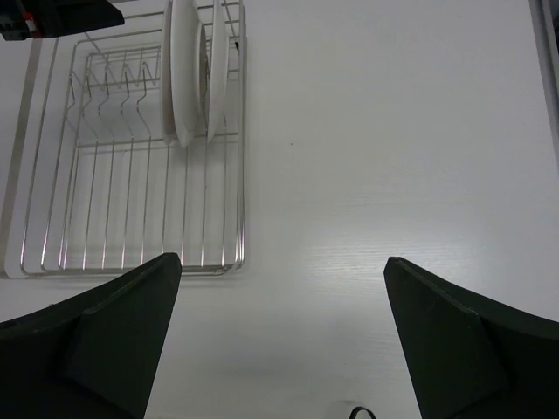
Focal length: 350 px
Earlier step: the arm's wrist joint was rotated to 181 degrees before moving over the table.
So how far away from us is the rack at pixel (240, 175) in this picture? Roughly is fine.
That's 508 mm.
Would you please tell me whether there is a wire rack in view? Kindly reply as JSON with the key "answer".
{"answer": "yes"}
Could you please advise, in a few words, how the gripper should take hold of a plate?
Gently pinch it by the rim.
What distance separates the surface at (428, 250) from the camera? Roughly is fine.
Around 453 mm.
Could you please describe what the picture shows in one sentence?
A wire dish rack holding a few white plates upright sits on a plain white surface, with dark gripper fingers at the lower edges of the view.
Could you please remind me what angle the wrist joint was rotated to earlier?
The wrist joint was rotated to 181 degrees.
